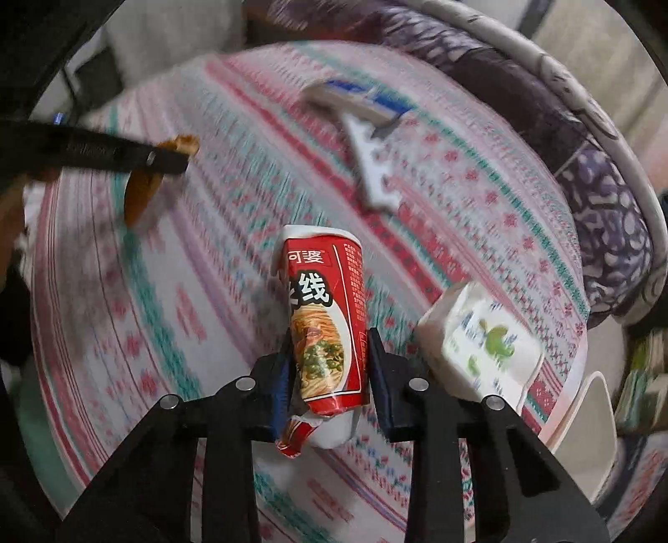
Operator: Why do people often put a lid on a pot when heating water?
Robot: A lid keeps heat and steam in, so the water boils sooner.
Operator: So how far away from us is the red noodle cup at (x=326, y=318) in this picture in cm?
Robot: 10.0 centimetres
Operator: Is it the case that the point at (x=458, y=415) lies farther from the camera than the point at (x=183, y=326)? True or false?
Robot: False
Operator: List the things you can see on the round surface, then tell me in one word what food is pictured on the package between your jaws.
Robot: Noodles
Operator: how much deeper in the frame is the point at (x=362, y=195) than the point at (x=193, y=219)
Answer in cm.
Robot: 2.5 centimetres
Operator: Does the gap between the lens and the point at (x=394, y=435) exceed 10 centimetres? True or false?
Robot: False
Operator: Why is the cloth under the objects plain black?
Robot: The cloth isn't plain black; it is pale with red, pink and green patterned stripes.
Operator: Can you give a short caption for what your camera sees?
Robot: A black gripper reaches around a packaged food item on a round table with a patterned cloth.
